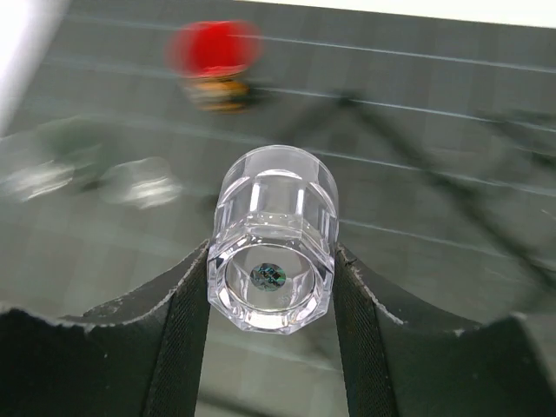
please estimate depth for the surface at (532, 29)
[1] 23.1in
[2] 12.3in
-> [1] 23.1in
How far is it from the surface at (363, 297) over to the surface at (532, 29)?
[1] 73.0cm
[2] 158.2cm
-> [1] 73.0cm
